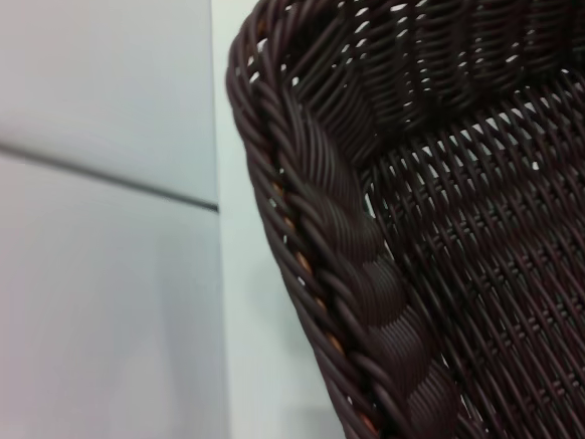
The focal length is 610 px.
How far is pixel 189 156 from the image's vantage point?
0.327m

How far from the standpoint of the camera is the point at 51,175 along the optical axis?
0.251 metres

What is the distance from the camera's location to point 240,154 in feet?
1.123

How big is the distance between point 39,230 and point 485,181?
22.5 centimetres

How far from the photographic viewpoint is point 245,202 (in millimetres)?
335

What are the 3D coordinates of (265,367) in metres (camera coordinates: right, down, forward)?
(-0.014, 0.076, 0.315)

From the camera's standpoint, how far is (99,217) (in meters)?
0.272

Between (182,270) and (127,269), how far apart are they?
0.036 m

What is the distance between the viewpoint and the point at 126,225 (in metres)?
0.282

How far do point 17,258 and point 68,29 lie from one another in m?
0.104

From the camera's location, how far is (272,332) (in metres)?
0.319

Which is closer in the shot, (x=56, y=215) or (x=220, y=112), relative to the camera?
(x=56, y=215)

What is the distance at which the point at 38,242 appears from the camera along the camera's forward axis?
0.791 feet

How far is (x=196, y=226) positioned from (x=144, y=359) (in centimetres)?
7.8

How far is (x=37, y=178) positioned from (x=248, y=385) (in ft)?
0.482

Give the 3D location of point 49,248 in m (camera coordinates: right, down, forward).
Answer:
(-0.098, 0.012, 0.246)

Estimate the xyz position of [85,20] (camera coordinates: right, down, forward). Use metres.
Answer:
(-0.093, -0.090, 0.276)

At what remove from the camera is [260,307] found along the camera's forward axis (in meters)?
0.323

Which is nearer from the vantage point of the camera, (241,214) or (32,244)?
(32,244)

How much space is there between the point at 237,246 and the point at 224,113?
79 millimetres
